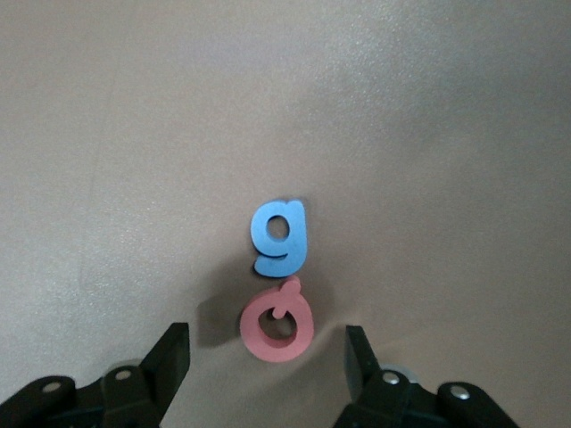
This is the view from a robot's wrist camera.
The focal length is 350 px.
Q: Depth reading at the red letter at 277,324?
[a] 55.3 cm [b] 102.9 cm [c] 29.8 cm [d] 16.0 cm
A: [d]
Q: If I'm looking through this camera, how far away is the point at 271,32?
[a] 26.2 cm [b] 14.7 cm
A: [b]
Q: Depth reading at the point at 107,333?
[a] 32.0 cm [b] 16.1 cm
A: [b]
Q: What is the direct line distance between the red letter at 277,324 and the point at 271,32?
[a] 18.8 cm [b] 27.2 cm [c] 12.9 cm
A: [c]
Q: What's the depth of the point at 520,310 in this frame?
[a] 27.5 cm [b] 15.8 cm
A: [b]
Q: Please tell me the depth of the point at 439,316 as seen from the camera.
[a] 15.9 cm [b] 11.1 cm [c] 22.7 cm [d] 32.4 cm
A: [a]
Q: Can you measure the point at 439,316 to the point at 216,178?
[a] 12.0 cm [b] 26.2 cm [c] 5.5 cm
A: [a]
